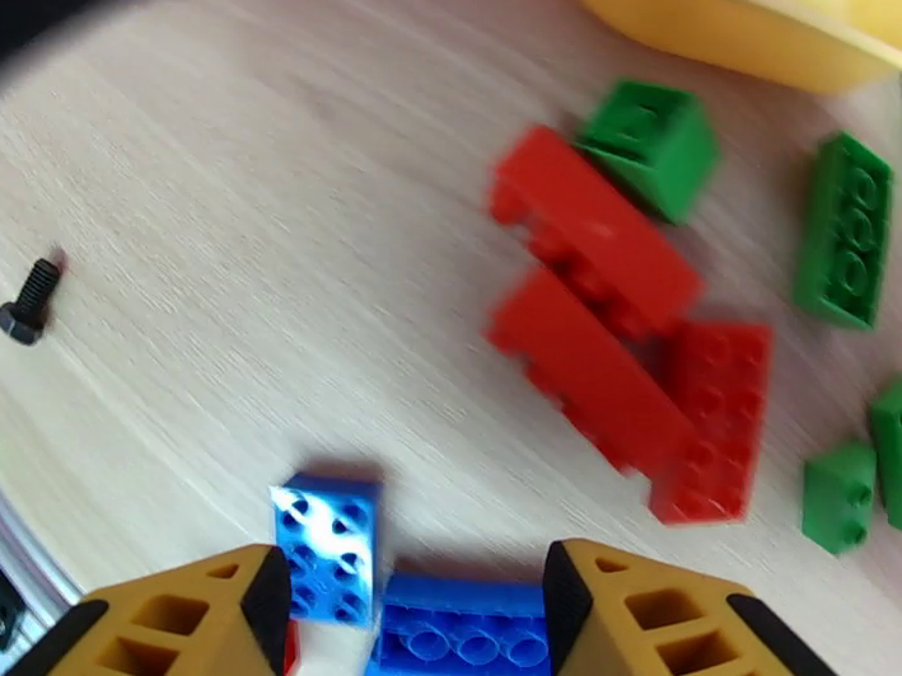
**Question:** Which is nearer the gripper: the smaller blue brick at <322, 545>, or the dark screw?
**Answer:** The smaller blue brick.

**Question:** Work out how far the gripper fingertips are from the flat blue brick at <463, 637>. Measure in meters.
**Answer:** Around 0.079 m.

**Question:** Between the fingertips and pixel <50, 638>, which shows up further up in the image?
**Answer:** The fingertips.

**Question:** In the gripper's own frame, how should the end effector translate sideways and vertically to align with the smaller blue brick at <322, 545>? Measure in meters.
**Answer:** Left 0.029 m, down 0.052 m.

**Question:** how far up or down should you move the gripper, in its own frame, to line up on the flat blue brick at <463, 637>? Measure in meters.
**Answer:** Down 0.074 m.

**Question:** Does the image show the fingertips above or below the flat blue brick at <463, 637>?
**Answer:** Above.

